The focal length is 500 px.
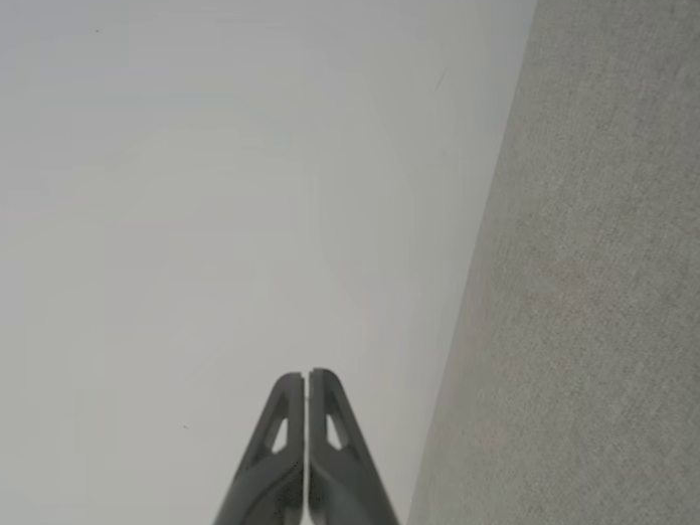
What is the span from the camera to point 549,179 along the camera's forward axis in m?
0.297

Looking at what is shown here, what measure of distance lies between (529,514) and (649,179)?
0.191 metres

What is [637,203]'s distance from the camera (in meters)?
0.218

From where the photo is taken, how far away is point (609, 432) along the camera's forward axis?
222mm

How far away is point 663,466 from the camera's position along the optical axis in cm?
19.2

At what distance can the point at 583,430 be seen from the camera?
0.789 ft

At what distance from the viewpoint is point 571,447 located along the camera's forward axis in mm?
249

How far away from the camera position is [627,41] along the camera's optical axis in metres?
0.238

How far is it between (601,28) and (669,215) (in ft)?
0.369

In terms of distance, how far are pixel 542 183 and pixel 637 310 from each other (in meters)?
0.113

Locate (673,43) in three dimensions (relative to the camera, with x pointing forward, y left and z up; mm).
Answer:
(207, -123, 84)

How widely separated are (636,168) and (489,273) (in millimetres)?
166

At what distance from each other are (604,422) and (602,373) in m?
0.022

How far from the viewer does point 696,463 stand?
7.00 inches

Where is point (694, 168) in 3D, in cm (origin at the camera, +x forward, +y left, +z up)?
(19.0, -12.2, 3.3)

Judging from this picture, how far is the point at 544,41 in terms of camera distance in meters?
0.326

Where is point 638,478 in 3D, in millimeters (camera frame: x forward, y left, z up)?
(204, -115, -86)
